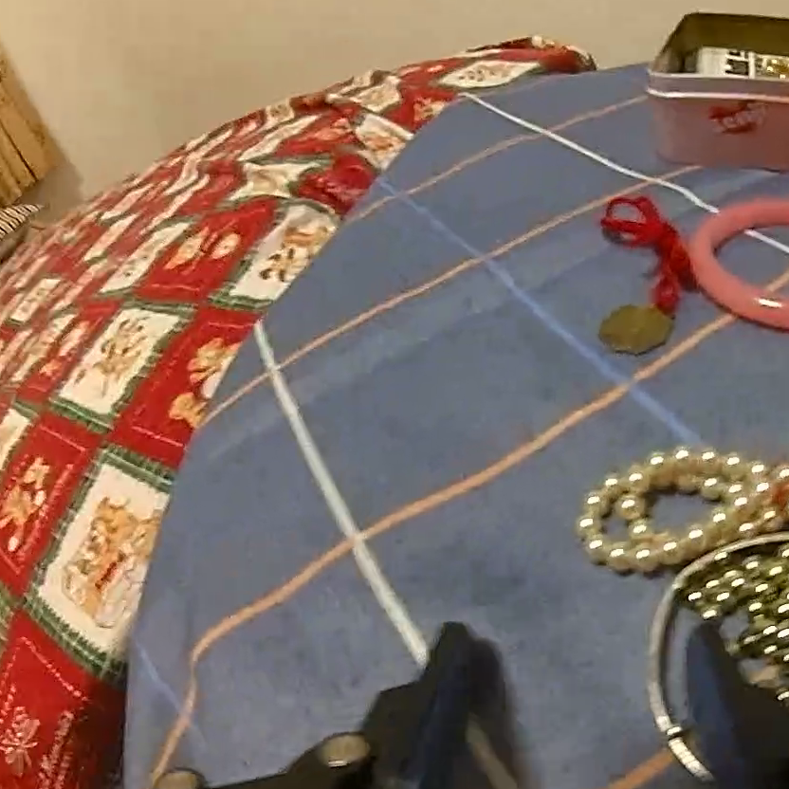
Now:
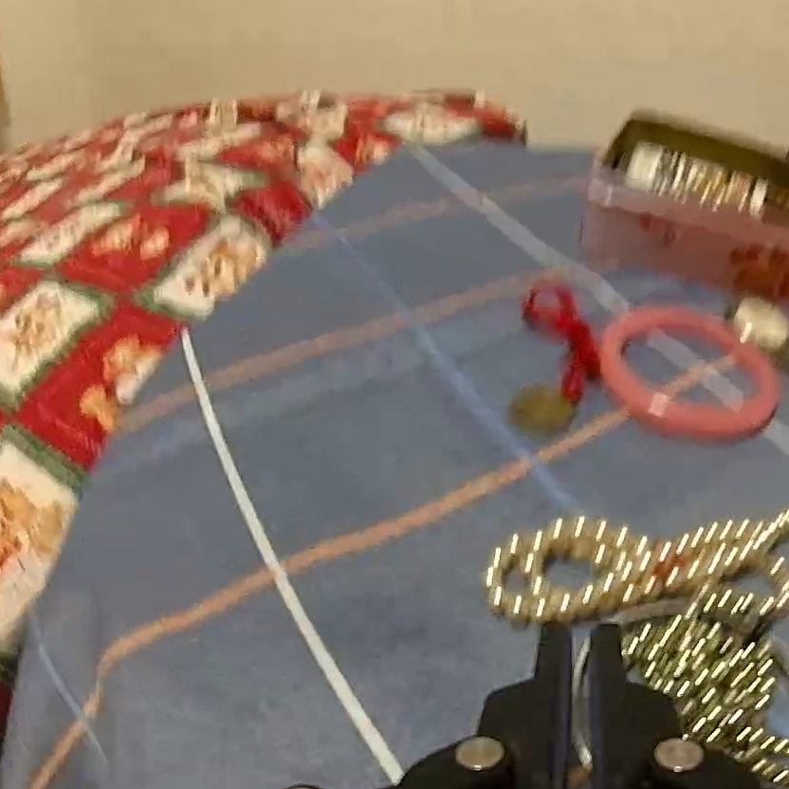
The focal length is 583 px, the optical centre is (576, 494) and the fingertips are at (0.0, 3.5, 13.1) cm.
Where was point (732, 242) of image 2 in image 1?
out of view
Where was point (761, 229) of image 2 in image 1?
out of view
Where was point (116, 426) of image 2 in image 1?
[202, 423]
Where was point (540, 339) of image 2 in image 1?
[626, 254]
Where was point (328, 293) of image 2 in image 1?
[400, 251]
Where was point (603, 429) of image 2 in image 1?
[705, 336]
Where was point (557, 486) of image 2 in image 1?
[658, 405]
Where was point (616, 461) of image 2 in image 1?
[723, 369]
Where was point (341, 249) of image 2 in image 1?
[409, 209]
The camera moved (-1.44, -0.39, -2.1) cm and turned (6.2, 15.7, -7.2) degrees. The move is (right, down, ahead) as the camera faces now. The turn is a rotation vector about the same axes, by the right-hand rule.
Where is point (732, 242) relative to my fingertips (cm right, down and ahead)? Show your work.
In image 1: out of view, so can't triangulate
Depth ≈ 26.7 cm
Right of the camera ≈ 7.9 cm
Down from the camera ≈ -12.7 cm
Offset = (right, down, depth) - fingertips = (7.9, -12.7, 26.7) - (0.0, 3.5, 13.1) = (7.9, -16.2, 13.6) cm
Between the fingers? no
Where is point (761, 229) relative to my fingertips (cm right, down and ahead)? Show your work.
In image 1: out of view, so can't triangulate
Depth ≈ 25.7 cm
Right of the camera ≈ 9.2 cm
Down from the camera ≈ -13.1 cm
Offset = (right, down, depth) - fingertips = (9.2, -13.1, 25.7) - (0.0, 3.5, 13.1) = (9.2, -16.6, 12.6) cm
Between the fingers? no
